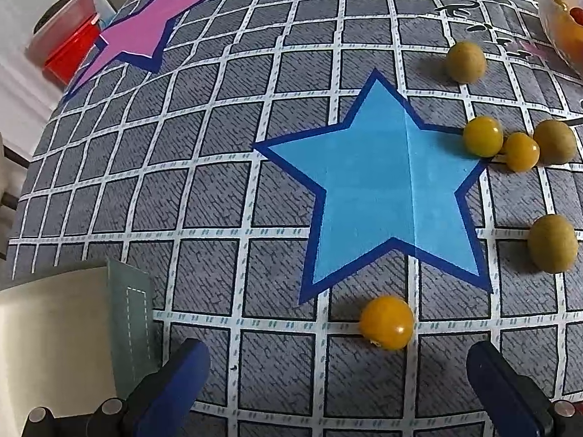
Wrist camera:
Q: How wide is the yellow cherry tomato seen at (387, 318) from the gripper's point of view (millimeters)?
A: 21 mm
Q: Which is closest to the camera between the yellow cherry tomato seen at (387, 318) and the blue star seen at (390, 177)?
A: the yellow cherry tomato
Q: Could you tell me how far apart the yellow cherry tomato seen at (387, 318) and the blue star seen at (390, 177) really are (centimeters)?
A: 7.0 cm
